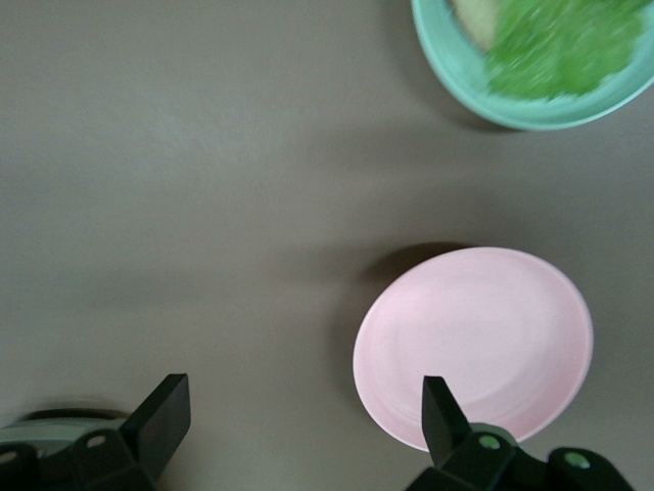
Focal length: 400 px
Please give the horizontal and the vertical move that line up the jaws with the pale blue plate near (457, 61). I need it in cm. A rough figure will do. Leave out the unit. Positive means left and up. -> [-10, 19]
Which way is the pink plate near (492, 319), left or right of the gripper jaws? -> right
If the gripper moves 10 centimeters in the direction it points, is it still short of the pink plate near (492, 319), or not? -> yes
